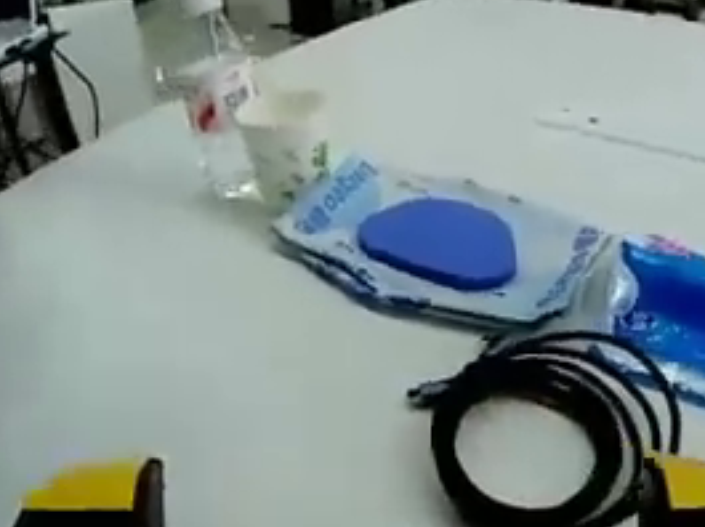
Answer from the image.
### Does a 150 millimetres opening suffice to grasp the paper cup seen at (x=285, y=126) across its width? Write 1 for yes and 0 for no.
1

